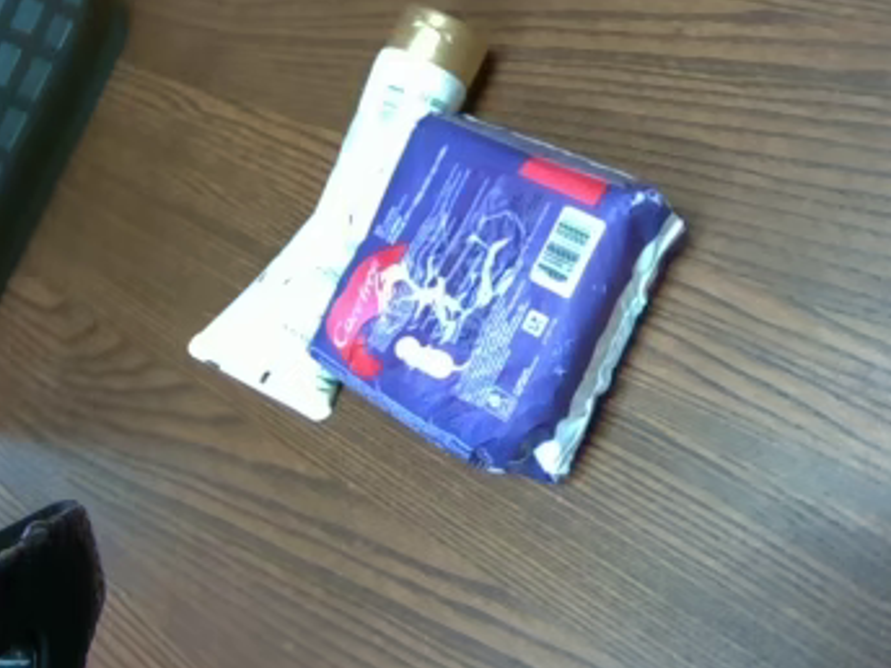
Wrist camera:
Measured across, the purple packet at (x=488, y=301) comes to 4.8 inches.
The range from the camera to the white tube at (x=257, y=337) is 16.3 inches.
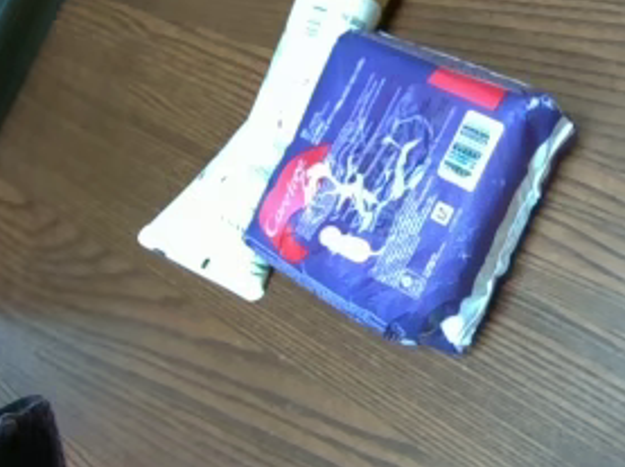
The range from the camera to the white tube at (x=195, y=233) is 16.4 inches.
